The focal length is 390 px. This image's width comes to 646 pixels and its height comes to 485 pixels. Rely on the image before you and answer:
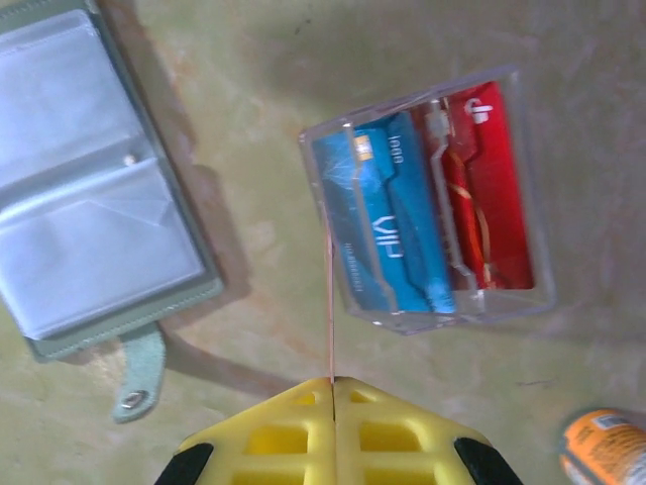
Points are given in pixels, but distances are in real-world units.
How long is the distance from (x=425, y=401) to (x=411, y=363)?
0.03m

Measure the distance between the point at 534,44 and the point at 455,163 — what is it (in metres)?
0.10

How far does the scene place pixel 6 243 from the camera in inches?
7.40

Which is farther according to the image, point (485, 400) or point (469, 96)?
point (485, 400)

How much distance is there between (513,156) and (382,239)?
0.221ft

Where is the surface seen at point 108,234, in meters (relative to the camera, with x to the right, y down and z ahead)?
(-0.108, -0.004, 0.194)

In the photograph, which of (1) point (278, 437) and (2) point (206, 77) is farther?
(2) point (206, 77)

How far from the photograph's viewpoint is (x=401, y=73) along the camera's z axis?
206 millimetres

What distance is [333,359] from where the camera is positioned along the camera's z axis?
8.98 inches

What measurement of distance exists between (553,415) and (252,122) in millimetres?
261

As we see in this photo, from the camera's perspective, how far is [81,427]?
0.713 feet

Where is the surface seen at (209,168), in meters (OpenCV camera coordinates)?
(-0.060, -0.039, 0.203)

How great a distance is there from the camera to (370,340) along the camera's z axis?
0.753 feet

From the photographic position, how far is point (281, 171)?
0.21 meters

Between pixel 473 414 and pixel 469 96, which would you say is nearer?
pixel 469 96

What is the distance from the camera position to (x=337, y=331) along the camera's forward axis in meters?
0.23

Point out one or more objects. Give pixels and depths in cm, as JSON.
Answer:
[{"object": "red-orange card", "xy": [330, 304], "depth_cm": 22.3}, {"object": "orange-capped bottle", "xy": [606, 445], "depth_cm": 23.0}, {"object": "table", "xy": [304, 82], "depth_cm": 20.1}, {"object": "holder", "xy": [92, 182], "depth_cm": 18.9}, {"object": "red card", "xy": [495, 193], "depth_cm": 16.6}, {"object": "blue card", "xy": [389, 223], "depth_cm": 18.5}]

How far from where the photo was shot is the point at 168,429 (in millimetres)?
224
